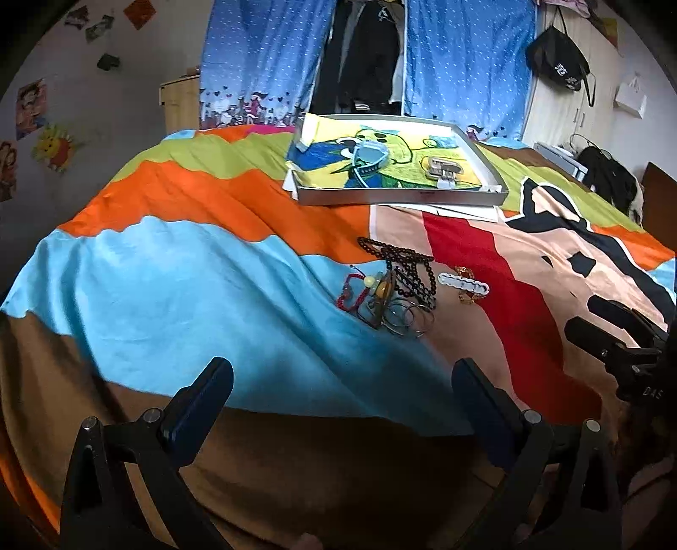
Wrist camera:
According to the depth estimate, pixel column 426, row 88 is 88.5 centimeters from the camera.
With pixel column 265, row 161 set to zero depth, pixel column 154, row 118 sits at 106.2 centimeters.
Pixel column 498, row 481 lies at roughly 11.7 centimeters from the camera.
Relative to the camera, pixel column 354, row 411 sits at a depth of 15.2 centimeters.
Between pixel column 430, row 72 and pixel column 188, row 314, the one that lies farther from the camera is pixel column 430, row 72.
